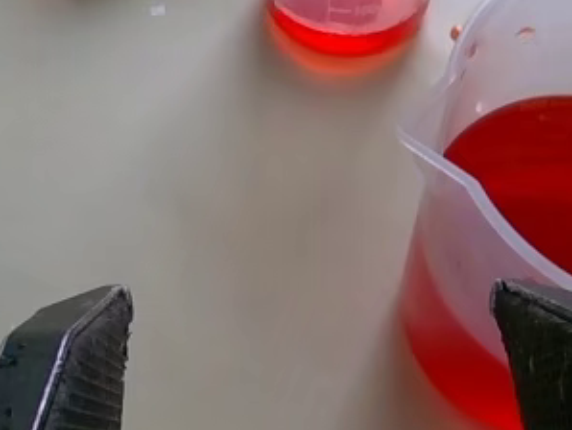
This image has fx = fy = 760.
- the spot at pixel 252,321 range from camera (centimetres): 24.6
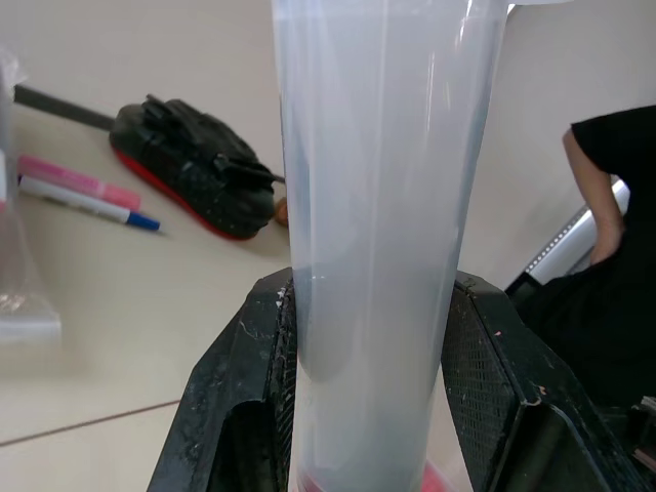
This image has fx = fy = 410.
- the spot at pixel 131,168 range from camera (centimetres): 47.5
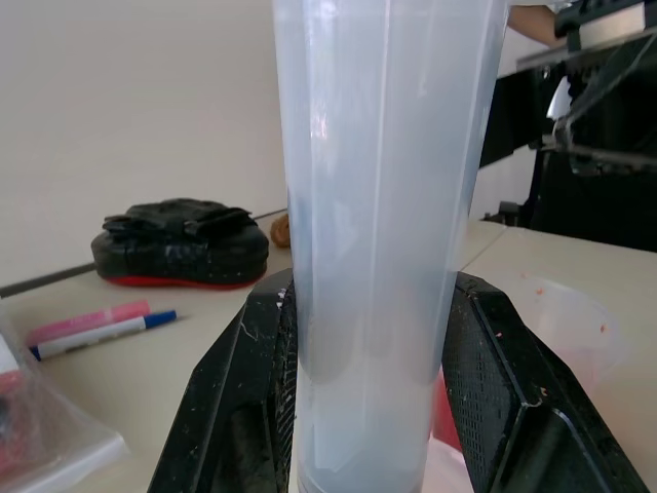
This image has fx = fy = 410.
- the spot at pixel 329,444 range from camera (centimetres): 9.3
